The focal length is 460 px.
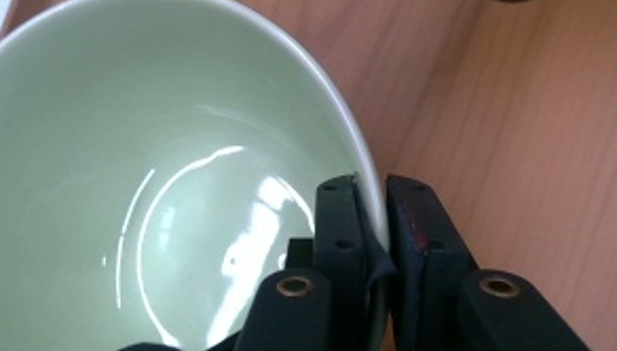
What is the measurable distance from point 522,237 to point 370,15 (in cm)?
8.7

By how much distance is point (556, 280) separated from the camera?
0.130 m

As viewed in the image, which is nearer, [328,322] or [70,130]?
[328,322]

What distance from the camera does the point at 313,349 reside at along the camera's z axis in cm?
5.7

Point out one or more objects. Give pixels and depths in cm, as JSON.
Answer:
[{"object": "bowl", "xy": [121, 225], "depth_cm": 16.2}]

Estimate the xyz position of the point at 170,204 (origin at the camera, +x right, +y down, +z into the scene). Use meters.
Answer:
(-0.048, 0.010, 0.162)

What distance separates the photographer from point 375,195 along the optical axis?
8.5 centimetres

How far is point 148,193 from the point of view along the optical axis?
0.533ft

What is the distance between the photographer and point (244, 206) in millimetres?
154

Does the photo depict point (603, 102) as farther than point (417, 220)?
Yes

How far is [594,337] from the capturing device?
125 millimetres

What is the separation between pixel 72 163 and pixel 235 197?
5.0 centimetres

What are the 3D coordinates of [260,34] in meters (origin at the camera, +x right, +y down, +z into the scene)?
(-0.009, -0.025, 0.085)

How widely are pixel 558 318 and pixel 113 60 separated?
10.7cm

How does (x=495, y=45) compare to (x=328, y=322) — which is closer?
(x=328, y=322)

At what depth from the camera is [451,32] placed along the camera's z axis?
0.148m

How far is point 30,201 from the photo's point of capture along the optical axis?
13.4 cm

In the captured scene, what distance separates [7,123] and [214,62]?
0.173 ft
